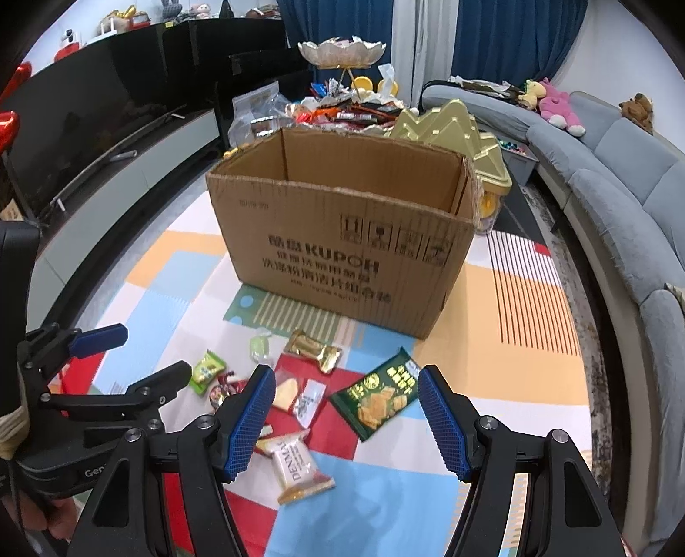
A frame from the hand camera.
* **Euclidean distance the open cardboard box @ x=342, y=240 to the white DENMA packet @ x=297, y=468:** 0.183 meters.
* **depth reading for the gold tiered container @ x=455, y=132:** 0.307 meters.
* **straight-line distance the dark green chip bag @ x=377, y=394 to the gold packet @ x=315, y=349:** 0.075 meters.
